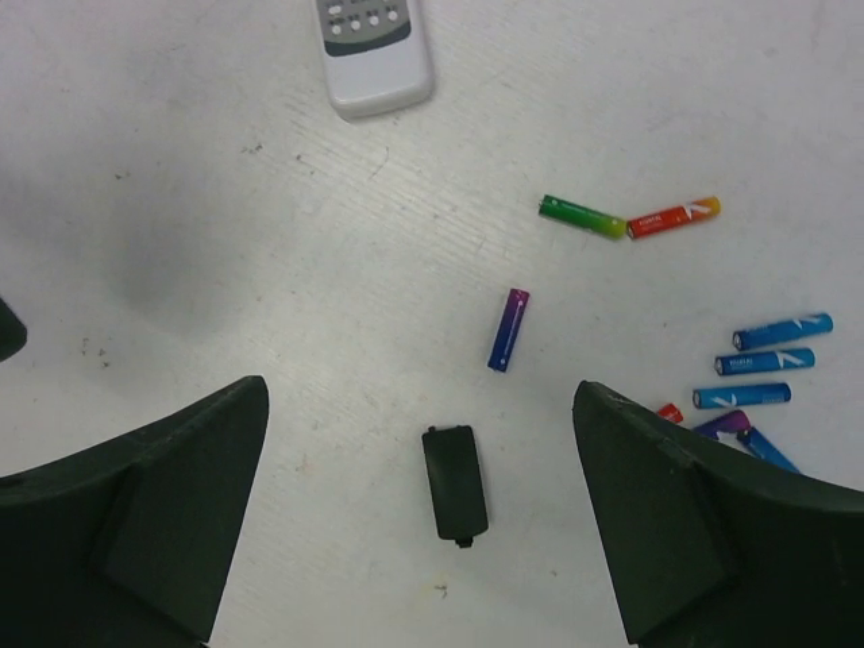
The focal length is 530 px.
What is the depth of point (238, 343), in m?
0.295
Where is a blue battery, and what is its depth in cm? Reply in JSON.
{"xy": [812, 324], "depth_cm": 25.2}
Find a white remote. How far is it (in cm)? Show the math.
Position in the image: (373, 39)
Edge pixels: (324, 60), (426, 43)
Size in pixels = sqrt((426 - 324)**2 + (60 - 43)**2) = 103 px
Physical size ~ 5.2 cm
Distance from the camera = focal length * physical size / size in pixels = 530 * 5.2 / 103 = 26.8 cm
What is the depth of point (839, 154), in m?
0.255
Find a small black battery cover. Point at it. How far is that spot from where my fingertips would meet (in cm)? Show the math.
Where the fingertips would meet: pixel (418, 389), depth ~ 14.9 cm
Small black battery cover: pixel (448, 448), depth ~ 27.7 cm
Forward = object depth - fingertip depth = 27.7 - 14.9 = 12.8 cm
Right of the fingertips ~ 1.3 cm
Down from the fingertips ~ 4.7 cm
Straight-line distance = sqrt(forward**2 + right**2 + down**2) = sqrt(12.8**2 + 1.3**2 + 4.7**2) = 13.7 cm
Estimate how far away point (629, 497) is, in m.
0.107
